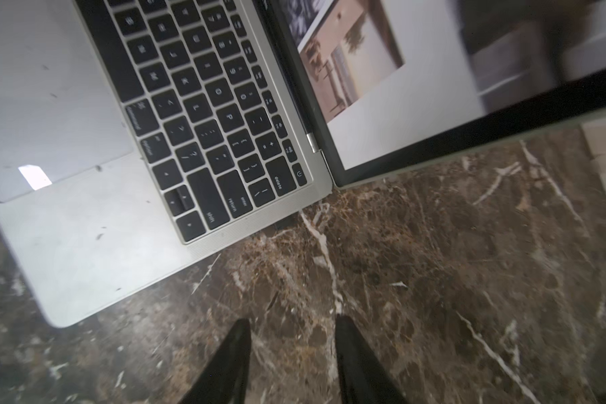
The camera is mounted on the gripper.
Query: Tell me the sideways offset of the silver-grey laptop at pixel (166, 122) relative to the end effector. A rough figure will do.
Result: 4 in to the left
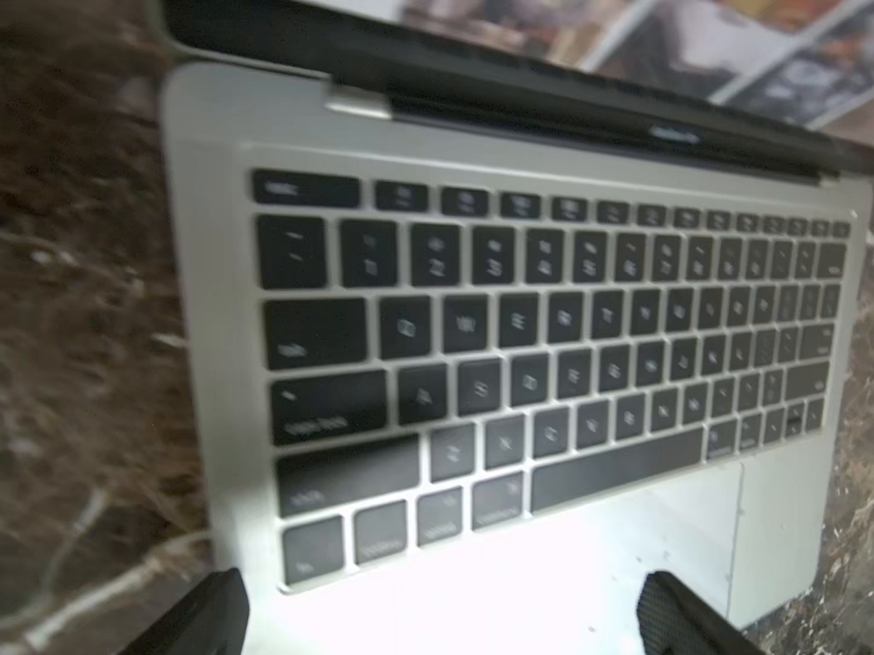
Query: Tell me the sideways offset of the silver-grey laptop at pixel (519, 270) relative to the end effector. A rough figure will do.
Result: 1 in to the right
